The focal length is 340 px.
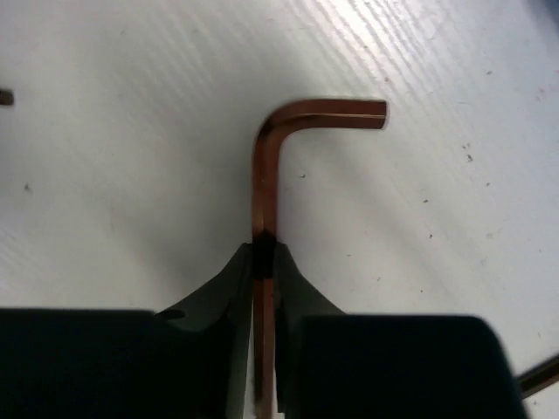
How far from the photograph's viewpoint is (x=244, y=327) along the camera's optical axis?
97 mm

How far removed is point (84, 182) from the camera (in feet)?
0.448

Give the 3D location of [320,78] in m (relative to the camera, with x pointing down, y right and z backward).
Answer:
(-0.047, 0.014, -0.118)

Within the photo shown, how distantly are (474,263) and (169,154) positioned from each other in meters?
0.136

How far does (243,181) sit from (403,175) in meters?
0.062

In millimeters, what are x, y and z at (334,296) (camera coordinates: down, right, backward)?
(37, 25, -157)

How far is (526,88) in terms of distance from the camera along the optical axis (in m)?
0.117

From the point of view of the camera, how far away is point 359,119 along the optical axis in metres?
0.123

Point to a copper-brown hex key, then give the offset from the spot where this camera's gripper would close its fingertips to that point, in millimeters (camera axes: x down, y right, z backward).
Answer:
(262, 166), offset (-35, 0, 18)

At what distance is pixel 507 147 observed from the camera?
12.6cm

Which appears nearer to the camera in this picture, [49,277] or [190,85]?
[190,85]

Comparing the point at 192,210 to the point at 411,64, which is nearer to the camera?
the point at 411,64

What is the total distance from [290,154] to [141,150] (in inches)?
2.24

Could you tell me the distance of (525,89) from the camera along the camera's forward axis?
117 mm

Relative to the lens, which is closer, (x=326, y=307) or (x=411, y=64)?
(x=326, y=307)

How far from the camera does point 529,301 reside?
0.155m

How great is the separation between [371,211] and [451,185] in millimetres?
32

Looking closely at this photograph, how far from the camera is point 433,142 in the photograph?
126 mm
